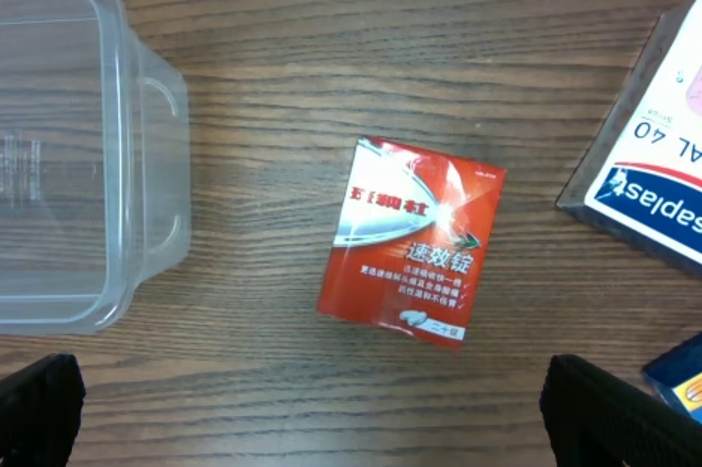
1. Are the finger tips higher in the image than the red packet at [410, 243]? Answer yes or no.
no
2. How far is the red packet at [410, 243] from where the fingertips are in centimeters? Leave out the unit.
14.1
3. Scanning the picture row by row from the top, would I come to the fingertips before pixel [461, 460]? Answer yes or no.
yes
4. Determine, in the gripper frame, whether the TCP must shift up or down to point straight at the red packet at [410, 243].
down
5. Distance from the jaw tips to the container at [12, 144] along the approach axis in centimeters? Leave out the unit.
20.2
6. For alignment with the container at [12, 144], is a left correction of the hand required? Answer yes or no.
yes
